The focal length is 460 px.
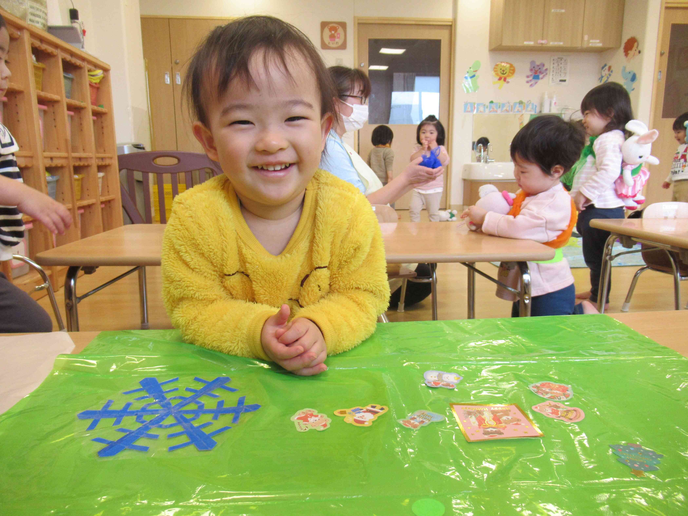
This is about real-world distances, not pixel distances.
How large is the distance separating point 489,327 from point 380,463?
0.37 metres

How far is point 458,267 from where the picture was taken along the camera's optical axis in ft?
11.0

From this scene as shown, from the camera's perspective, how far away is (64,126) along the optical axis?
9.10 feet

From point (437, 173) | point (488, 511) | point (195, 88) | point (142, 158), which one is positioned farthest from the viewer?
point (142, 158)

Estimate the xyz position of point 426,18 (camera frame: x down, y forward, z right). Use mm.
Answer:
(-2833, 5484, 970)

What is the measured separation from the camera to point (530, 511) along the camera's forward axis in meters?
0.34

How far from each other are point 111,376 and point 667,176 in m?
4.09

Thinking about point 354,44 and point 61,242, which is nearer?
point 61,242

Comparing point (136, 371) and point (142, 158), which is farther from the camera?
point (142, 158)

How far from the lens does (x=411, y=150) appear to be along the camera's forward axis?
581 centimetres

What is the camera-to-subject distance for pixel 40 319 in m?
1.22

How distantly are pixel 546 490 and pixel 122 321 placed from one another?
7.21 feet

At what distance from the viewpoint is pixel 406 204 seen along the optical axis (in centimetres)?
621

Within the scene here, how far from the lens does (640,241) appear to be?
5.66 feet

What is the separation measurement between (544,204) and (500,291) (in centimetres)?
34

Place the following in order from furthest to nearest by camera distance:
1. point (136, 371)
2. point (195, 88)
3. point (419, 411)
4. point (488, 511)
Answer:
point (195, 88), point (136, 371), point (419, 411), point (488, 511)

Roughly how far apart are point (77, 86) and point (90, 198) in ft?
2.51

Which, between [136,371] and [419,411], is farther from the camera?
[136,371]

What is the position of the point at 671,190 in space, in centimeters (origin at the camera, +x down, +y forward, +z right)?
(-85, 584, 412)

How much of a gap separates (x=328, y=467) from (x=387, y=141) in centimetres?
508

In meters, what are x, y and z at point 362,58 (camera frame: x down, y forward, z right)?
(-2.40, 5.57, 0.23)

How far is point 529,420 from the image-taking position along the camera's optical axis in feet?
1.48

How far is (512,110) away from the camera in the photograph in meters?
5.74
